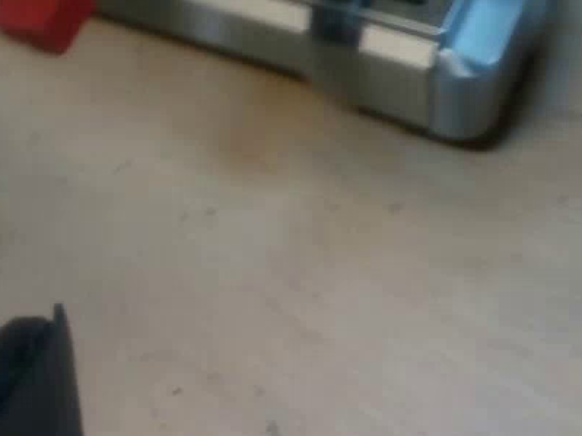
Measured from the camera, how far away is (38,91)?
0.469 metres

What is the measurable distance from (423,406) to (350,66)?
146 millimetres

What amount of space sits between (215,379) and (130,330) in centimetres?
4.7

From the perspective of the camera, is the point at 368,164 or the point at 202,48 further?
the point at 202,48

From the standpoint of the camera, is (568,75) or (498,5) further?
(568,75)

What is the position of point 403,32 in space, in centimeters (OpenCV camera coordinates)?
(4.6, -7.6, 36.0)

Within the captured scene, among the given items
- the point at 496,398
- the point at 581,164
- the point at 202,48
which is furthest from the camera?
the point at 202,48

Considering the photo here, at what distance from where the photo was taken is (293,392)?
365mm

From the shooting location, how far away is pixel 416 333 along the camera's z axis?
1.189 feet

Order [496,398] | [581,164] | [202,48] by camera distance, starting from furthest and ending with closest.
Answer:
1. [202,48]
2. [581,164]
3. [496,398]

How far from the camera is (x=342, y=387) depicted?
0.361 meters

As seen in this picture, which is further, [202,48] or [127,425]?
[202,48]

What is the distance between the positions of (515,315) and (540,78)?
0.115 metres

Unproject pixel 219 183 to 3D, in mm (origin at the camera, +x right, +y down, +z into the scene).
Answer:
(-33, -16, 418)

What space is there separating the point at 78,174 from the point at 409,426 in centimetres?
20.3

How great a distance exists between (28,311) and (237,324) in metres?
0.099

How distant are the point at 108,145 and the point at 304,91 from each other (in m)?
0.100

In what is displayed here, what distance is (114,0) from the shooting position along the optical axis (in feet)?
1.452

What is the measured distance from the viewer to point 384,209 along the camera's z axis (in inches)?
15.39

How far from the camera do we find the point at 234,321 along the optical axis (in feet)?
1.264

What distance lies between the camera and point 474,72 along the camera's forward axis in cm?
35.0

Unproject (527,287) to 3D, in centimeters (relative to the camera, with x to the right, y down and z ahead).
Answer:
(9.6, 2.9, 35.9)

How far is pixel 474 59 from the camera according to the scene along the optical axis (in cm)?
35.0
